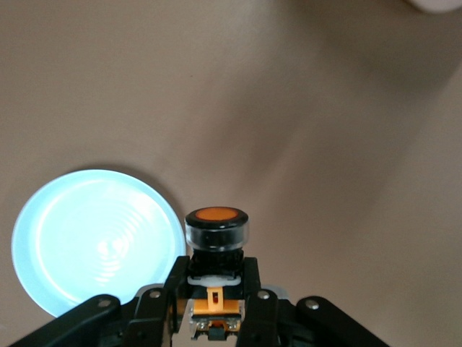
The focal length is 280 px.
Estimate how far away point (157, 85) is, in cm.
31.3
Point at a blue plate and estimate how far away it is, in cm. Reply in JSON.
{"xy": [97, 233], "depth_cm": 31.9}
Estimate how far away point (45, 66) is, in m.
0.30
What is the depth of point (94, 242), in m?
0.32
